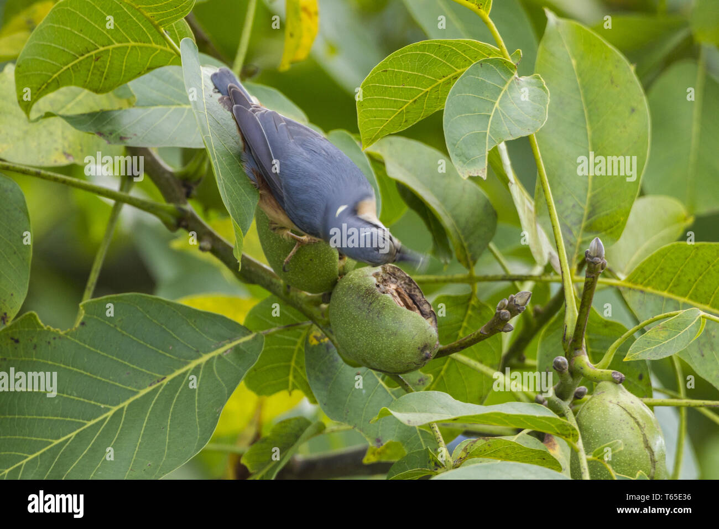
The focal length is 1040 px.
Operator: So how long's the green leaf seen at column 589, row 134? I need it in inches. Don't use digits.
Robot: five inches
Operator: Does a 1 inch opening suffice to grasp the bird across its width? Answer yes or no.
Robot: no
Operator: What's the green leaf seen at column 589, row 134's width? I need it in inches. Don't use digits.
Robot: two inches
